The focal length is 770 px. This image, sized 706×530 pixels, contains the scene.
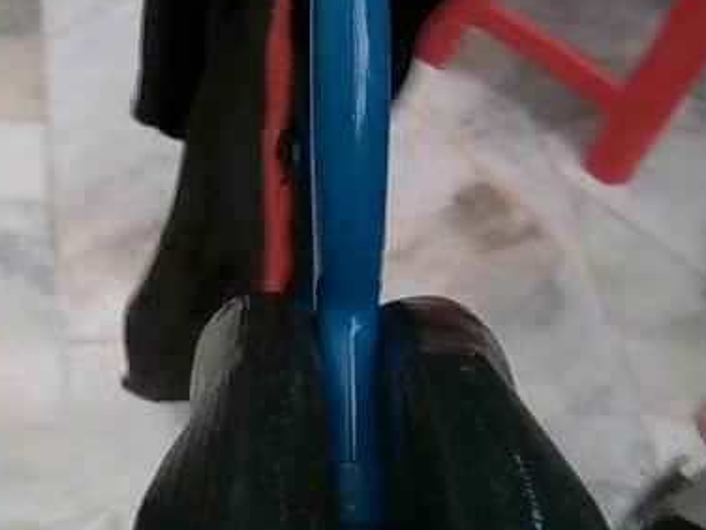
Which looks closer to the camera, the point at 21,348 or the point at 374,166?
the point at 374,166

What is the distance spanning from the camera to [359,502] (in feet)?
0.24

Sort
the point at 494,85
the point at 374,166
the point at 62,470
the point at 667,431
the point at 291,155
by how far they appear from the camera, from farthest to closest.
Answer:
the point at 494,85, the point at 667,431, the point at 62,470, the point at 291,155, the point at 374,166

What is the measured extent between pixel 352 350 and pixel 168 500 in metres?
0.03

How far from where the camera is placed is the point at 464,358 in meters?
0.07

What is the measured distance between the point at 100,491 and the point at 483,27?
708 millimetres

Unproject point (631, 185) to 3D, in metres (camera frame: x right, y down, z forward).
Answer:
(0.364, -0.104, 1.020)

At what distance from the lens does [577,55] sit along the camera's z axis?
927 millimetres

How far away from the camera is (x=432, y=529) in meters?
0.06

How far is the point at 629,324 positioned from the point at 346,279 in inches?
36.14

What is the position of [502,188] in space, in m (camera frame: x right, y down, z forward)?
(0.191, -0.098, 0.989)

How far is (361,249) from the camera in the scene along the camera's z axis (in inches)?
3.39

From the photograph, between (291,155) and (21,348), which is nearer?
(291,155)

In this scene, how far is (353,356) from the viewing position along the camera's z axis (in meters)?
0.08

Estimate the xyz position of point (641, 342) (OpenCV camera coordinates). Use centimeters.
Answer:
(34.4, 9.4, 93.0)

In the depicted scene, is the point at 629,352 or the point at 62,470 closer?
the point at 62,470

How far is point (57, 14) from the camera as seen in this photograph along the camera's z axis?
38.08 inches

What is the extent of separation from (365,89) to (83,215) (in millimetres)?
834

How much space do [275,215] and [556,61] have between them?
899 millimetres

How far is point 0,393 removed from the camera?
0.77 metres

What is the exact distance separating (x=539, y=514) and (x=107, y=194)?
2.873 feet

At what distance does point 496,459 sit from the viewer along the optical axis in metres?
0.06

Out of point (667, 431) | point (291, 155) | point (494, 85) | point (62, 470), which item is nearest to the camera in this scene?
point (291, 155)
